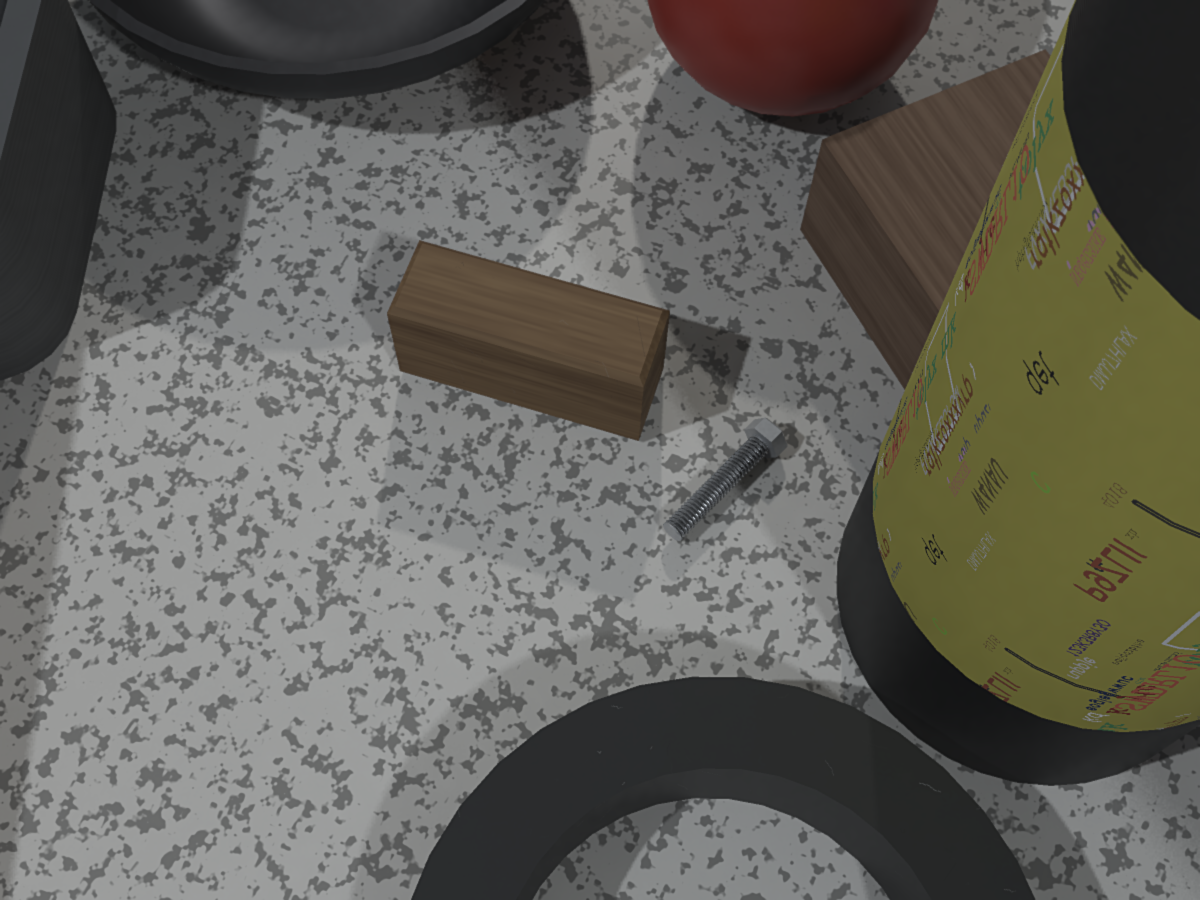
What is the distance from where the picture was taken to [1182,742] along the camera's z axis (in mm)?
279

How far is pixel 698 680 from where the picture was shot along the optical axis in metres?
0.258

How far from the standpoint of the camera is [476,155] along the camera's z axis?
335mm

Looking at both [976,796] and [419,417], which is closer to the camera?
[976,796]

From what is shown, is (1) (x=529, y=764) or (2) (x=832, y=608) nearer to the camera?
(1) (x=529, y=764)

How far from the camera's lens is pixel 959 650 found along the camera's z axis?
0.238 m

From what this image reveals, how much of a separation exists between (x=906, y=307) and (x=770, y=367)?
33 mm

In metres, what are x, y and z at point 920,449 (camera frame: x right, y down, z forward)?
(0.048, 0.000, 0.221)

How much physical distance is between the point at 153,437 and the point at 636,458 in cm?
10.0

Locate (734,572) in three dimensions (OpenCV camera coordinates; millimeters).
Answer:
(27, 24, 292)

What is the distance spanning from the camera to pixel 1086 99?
0.149m

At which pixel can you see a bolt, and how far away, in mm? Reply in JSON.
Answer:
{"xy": [728, 475], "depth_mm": 295}

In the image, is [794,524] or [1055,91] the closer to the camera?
[1055,91]

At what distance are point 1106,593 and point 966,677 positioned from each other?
0.173ft

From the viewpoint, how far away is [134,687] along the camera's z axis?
0.281 metres

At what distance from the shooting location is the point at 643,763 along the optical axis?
25.2 cm

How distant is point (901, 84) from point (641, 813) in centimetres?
18.2

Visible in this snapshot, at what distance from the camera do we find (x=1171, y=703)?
0.735 feet
